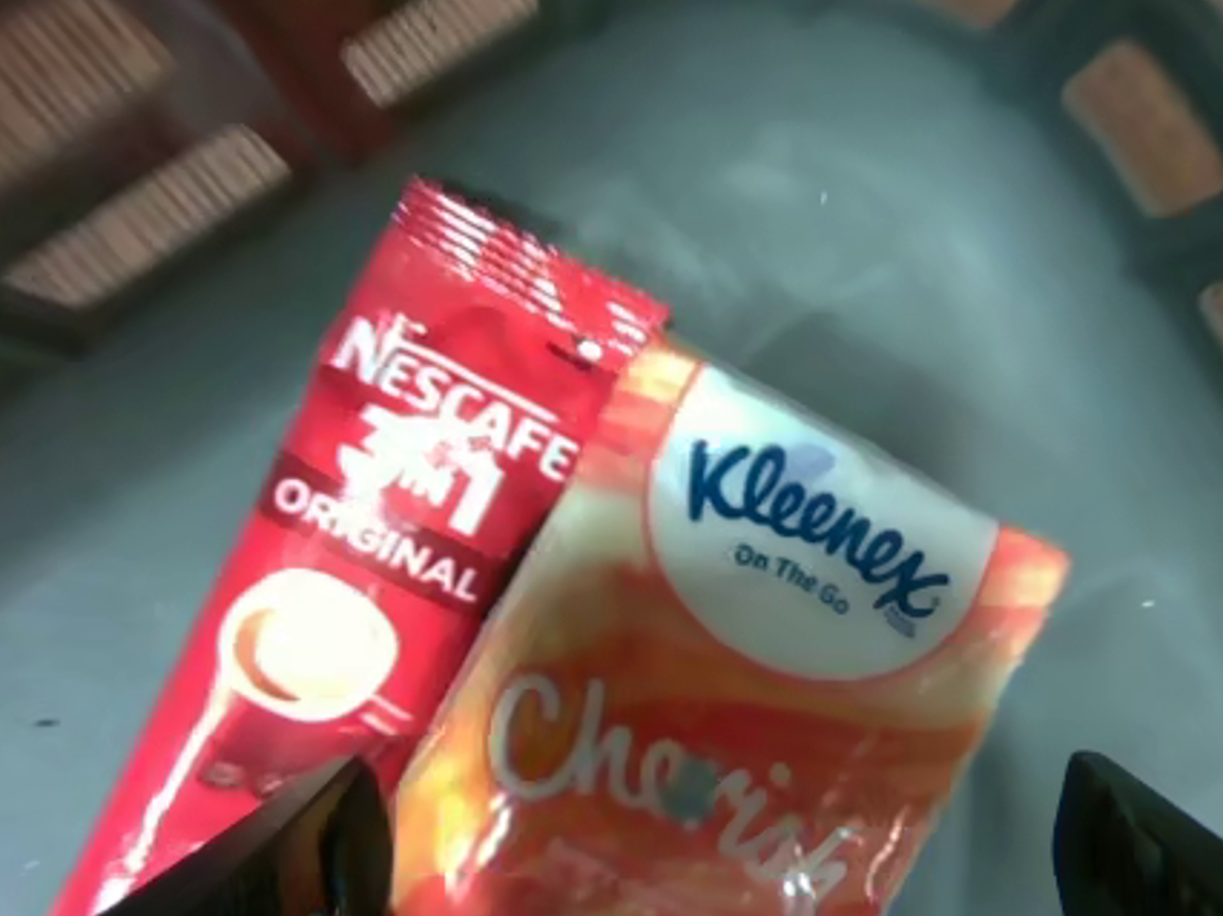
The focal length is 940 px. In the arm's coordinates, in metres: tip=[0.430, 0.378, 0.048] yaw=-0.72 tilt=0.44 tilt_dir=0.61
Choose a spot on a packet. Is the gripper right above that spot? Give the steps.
Packet: at (767, 615)
Where the gripper would land: (713, 803)
Gap right in the image ≈ 0.005 m
Gap up in the image ≈ 0.020 m
Image right, in the arm's axes = (cos(yaw), sin(yaw)) = (cos(-0.72), sin(-0.72)) = (0.752, -0.659)
Image up, in the arm's axes = (-sin(yaw), cos(yaw)) = (0.659, 0.752)
Move = gap right × image right + gap up × image up = 0.005 × (0.752, -0.659) + 0.020 × (0.659, 0.752) = (0.017, 0.012) m
Target = tip + move = (0.430, 0.378) + (0.017, 0.012) = (0.447, 0.390) m
Length of the move = √(0.017² + 0.012²) = 0.021 m
Lined up (within 0.02 m)? 0.021 ≥ 0.02, so no
